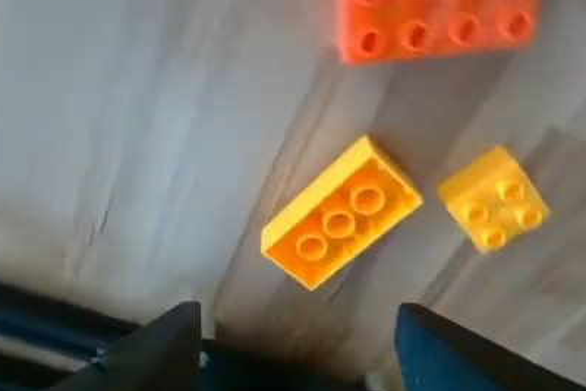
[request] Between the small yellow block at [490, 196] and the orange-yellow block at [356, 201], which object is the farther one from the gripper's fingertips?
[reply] small yellow block
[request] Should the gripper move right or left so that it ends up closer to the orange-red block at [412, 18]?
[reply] right
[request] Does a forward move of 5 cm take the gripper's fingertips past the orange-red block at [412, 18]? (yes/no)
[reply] no
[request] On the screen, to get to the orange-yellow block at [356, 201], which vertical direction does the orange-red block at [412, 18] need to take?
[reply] down
